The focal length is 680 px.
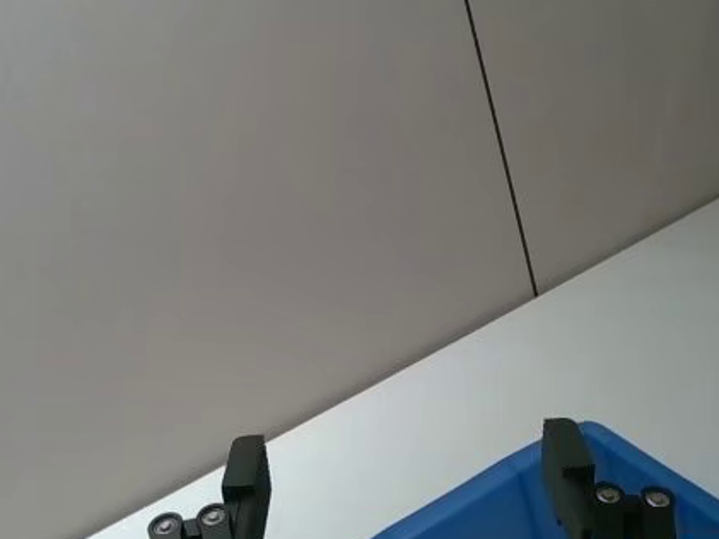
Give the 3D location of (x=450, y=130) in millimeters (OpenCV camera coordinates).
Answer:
(79, -123, 584)

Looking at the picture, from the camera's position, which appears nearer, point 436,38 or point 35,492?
point 35,492

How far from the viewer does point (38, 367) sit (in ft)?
1.56

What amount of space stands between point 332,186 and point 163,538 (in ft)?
1.38

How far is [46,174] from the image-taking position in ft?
1.49

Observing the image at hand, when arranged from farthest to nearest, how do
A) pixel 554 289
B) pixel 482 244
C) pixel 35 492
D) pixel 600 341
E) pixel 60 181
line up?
1. pixel 554 289
2. pixel 482 244
3. pixel 600 341
4. pixel 35 492
5. pixel 60 181

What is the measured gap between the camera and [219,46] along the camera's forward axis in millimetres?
488

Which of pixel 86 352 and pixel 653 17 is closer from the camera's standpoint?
pixel 86 352

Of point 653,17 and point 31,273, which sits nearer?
point 31,273

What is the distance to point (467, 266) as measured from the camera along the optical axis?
2.040 feet

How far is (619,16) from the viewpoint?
0.63 meters

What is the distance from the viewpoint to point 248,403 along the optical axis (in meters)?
0.55

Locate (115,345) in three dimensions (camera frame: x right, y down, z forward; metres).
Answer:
(-0.178, 0.055, 0.496)

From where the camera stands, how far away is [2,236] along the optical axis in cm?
44.9

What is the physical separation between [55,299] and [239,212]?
0.14 metres

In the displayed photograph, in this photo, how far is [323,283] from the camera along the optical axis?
563mm

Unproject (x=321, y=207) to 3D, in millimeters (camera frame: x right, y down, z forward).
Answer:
(-31, -51, 548)

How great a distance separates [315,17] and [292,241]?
17.7 cm

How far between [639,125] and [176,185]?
461 mm

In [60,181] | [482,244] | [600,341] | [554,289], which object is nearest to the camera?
[60,181]

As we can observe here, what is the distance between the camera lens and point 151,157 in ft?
1.58

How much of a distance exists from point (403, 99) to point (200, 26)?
17.6cm

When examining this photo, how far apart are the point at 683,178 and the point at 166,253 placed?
540 millimetres
